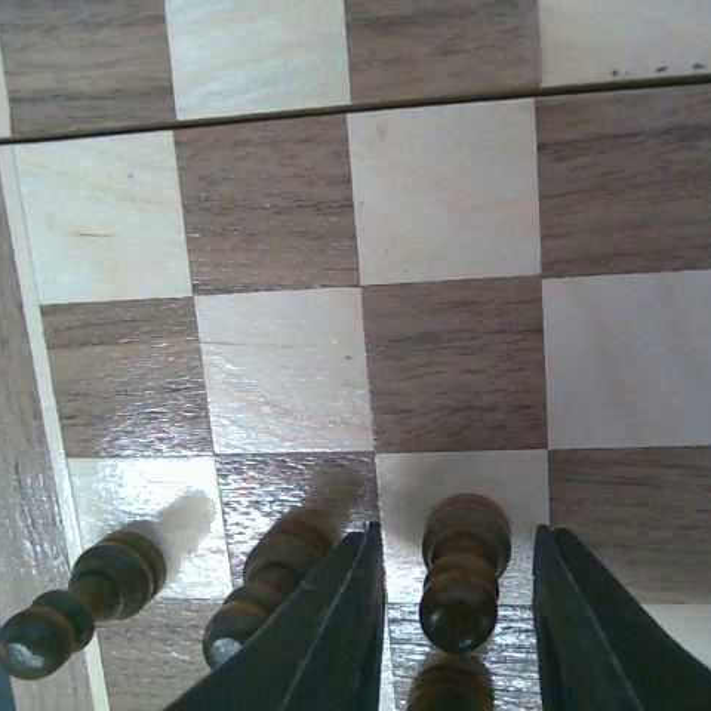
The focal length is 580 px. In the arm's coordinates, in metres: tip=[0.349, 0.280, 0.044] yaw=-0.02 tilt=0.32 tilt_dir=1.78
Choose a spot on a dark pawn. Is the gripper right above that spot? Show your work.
Dark pawn: pixel (119, 573)
Spot straight below the gripper: (458, 558)
Error right in the picture ≈ -0.062 m
Error up in the picture ≈ -0.006 m
Picture right, in the arm's axes = (cos(yaw), sin(yaw)) = (cos(-0.02), sin(-0.02)) = (1.000, -0.020)
Picture up, in the arm's axes = (-sin(yaw), cos(yaw)) = (0.020, 1.000)
Move = error right × picture right + error up × picture up = -0.062 × (1.000, -0.020) + (-0.006) × (0.020, 1.000) = (-0.062, -0.005) m
New position = tip + move = (0.349, 0.280) + (-0.062, -0.005) = (0.287, 0.275) m
Length of the move = √((-0.062)² + (-0.005)²) = 0.062 m
Lined up (within 0.02 m)? 0.062 ≥ 0.02, so no
